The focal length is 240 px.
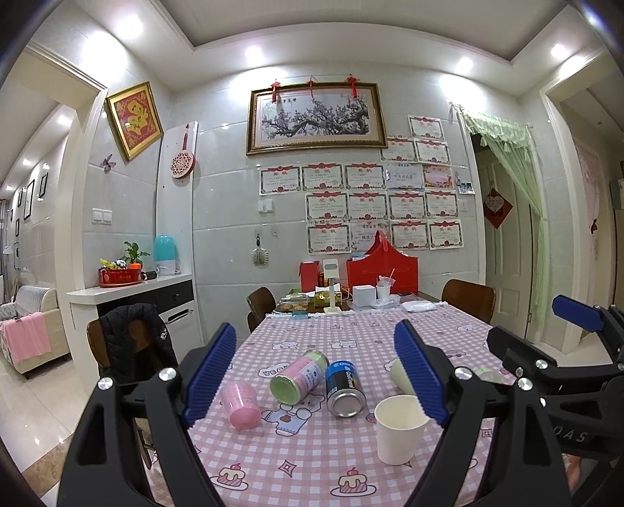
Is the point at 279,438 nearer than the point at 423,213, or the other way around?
the point at 279,438

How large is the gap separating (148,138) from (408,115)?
1.974 metres

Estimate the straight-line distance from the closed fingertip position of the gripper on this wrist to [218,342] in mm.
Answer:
54

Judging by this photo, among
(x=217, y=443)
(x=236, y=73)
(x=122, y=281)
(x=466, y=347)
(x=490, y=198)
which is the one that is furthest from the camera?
(x=490, y=198)

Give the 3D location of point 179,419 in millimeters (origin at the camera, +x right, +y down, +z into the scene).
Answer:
(-43, 51, 56)

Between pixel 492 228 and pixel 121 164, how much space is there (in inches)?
129.40

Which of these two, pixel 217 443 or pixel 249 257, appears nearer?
pixel 217 443

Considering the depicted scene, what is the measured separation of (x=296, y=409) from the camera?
38.4cm

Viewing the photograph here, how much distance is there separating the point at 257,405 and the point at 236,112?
1867mm

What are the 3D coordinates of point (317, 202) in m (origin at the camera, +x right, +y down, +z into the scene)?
(0.023, -0.378, 1.525)

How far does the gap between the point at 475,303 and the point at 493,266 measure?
161.1 centimetres

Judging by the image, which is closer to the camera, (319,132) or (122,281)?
(122,281)

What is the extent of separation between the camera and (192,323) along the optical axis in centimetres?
150.9

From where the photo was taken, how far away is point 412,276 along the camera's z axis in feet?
4.325

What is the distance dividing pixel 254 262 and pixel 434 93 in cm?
195.6

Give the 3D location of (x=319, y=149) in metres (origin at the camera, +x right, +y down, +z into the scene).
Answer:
(0.040, -0.754, 1.504)

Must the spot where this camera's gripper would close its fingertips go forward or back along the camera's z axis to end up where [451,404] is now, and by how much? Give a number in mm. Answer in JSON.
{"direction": "back", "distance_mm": 66}

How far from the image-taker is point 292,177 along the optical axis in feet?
5.002

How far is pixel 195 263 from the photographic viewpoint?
1589 millimetres

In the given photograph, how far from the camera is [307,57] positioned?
55.44 inches

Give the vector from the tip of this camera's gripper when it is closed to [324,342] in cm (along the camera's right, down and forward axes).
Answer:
(3.4, 21.6, 58.4)

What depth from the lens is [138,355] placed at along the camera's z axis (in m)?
0.852

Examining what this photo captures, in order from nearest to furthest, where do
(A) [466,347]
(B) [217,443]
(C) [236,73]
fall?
(B) [217,443], (A) [466,347], (C) [236,73]

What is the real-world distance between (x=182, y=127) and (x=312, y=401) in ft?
6.659

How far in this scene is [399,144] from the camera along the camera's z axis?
1.470 meters

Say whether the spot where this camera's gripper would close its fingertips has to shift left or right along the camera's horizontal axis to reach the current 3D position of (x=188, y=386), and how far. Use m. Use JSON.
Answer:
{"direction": "left", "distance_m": 0.045}

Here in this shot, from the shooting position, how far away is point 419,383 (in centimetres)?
8.5
